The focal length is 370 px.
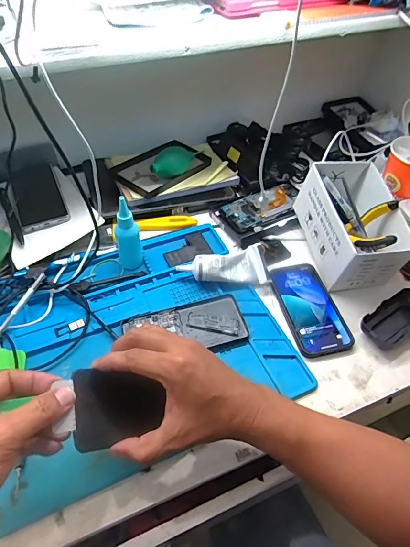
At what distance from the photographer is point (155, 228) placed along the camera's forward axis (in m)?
0.639

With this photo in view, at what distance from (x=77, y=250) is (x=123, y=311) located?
0.494 feet

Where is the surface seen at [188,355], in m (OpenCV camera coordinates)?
(-0.015, 0.076, 0.348)

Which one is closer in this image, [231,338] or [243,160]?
[231,338]

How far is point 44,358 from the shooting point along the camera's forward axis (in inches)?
18.74

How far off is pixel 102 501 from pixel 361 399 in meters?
0.315

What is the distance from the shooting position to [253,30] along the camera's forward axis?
0.528 metres

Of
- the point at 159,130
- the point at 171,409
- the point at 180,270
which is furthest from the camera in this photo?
the point at 159,130

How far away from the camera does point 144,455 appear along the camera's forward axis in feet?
1.087

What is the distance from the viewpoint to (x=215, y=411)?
0.342 meters

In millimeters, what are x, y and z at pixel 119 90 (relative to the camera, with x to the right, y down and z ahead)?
(-160, -345, 703)

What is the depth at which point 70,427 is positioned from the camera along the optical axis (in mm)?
334

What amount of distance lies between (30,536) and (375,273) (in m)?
0.514

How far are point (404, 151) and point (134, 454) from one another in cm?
60.6

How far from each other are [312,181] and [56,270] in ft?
1.355

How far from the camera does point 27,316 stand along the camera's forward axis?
1.697ft

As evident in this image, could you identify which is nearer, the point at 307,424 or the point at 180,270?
the point at 307,424

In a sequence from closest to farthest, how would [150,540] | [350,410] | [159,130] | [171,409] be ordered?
[171,409] < [150,540] < [350,410] < [159,130]

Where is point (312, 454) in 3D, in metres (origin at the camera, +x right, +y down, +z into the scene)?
(0.099, 0.167, 0.346)

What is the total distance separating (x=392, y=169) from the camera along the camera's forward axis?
24.03 inches

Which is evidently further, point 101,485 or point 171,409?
point 101,485

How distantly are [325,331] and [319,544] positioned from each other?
0.301 meters

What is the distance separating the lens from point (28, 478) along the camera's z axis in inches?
15.38
